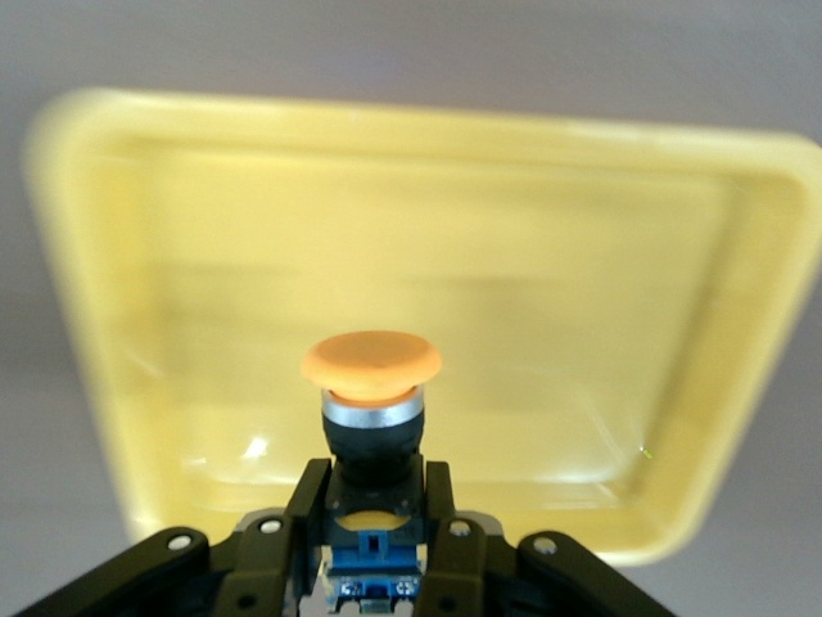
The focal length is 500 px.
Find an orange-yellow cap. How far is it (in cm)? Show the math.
Location: (375, 365)
Edges: (302, 366), (441, 366)
Size in the image = 441 - 302 = 139 px
Actual size ~ 3.9 cm
Depth = focal length * actual size / size in the image = 500 * 3.9 / 139 = 14.0 cm
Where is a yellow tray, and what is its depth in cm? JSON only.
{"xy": [604, 277], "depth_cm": 25.3}
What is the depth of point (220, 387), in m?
0.264
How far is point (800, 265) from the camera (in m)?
0.224
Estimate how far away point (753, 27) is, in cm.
20.7
